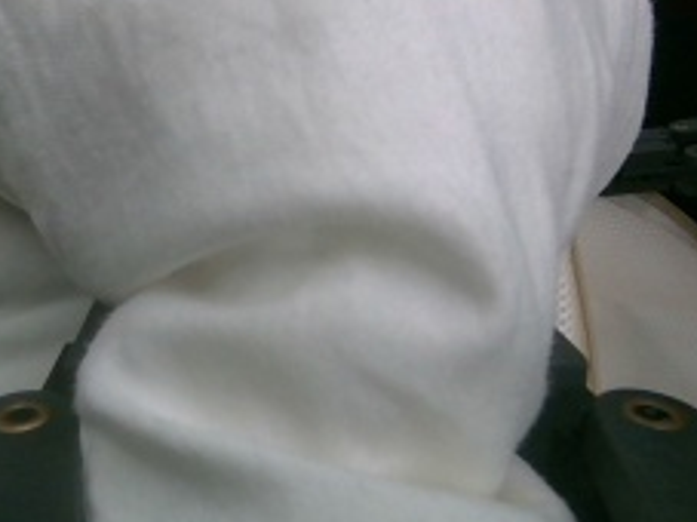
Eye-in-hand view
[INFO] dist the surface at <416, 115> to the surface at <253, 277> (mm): 24
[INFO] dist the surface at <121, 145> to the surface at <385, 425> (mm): 43
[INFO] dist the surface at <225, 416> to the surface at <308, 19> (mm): 42
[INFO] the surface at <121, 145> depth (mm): 75
